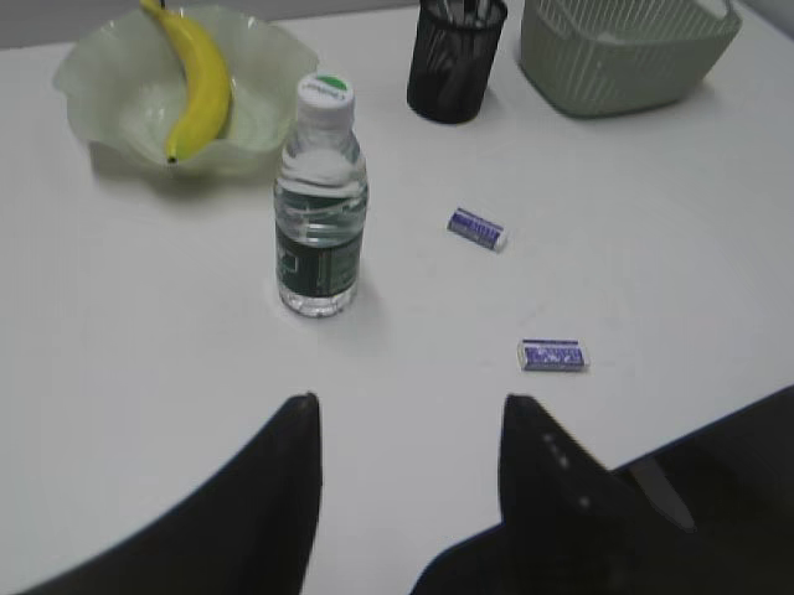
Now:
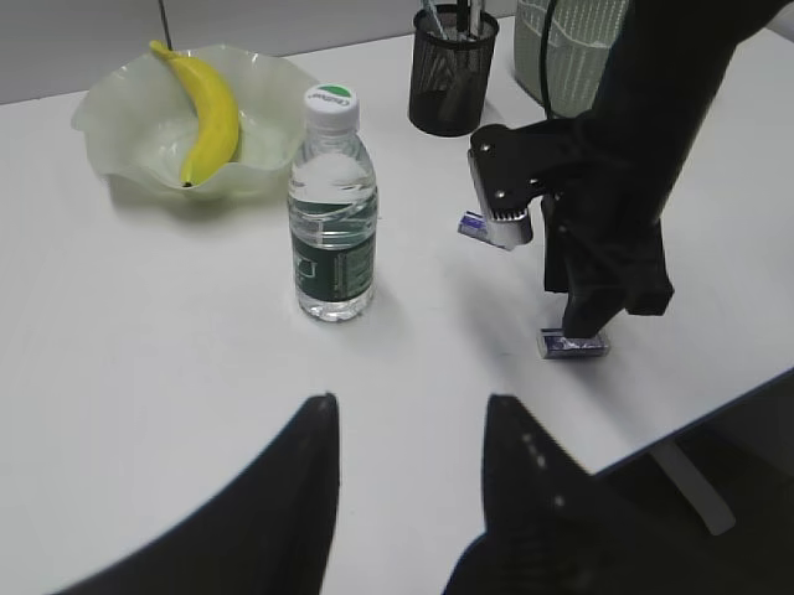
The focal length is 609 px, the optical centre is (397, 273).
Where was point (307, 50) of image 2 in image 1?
[306, 17]
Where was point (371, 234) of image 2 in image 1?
[358, 232]
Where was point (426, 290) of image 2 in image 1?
[411, 288]
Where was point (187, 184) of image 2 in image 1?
[172, 159]
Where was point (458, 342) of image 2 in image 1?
[440, 346]
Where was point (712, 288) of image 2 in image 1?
[700, 305]
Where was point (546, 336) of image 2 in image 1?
[527, 347]
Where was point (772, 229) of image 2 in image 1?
[765, 247]
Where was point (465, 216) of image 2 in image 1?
[456, 213]
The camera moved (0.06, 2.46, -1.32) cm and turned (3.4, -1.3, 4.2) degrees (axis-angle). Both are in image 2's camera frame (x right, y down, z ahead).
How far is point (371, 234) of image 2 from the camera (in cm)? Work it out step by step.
Match in image 1: (358, 232)
Lens distortion: small
Corrected for the turn = (358, 232) rotated by (-3.4, 1.3, -4.2) degrees = (370, 271)
Shift in y = 271 - 234 = 37 px
Pixels from centre = 271 - 273 = -2 px
Depth = (focal length · move down - pixels from centre · move ahead) / shift = (609 · 2.46 - (-2) · (-1.32)) / 37 = (1498.14 - 2.64) / 37 = 1495.5 / 37 = 40.4 cm
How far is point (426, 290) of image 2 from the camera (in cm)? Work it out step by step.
Match in image 1: (411, 288)
Lens distortion: small
Corrected for the turn = (411, 288) rotated by (-3.4, 1.3, -4.2) degrees = (427, 323)
Shift in y = 323 - 290 = 33 px
Pixels from centre = 323 - 273 = 50 px
Depth = (focal length · move down - pixels from centre · move ahead) / shift = (609 · 2.46 - 50 · (-1.32)) / 33 = (1498.14 - (-66)) / 33 = 1564.14 / 33 = 47.4 cm
